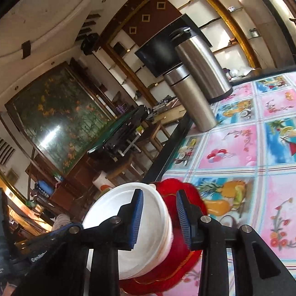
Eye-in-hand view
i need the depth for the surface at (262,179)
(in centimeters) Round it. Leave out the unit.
16

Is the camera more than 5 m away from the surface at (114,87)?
no

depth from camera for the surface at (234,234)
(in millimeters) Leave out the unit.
57

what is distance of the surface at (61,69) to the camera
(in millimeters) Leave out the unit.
2677

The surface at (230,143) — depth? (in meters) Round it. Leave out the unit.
0.27

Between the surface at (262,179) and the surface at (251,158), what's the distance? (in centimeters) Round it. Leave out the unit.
5

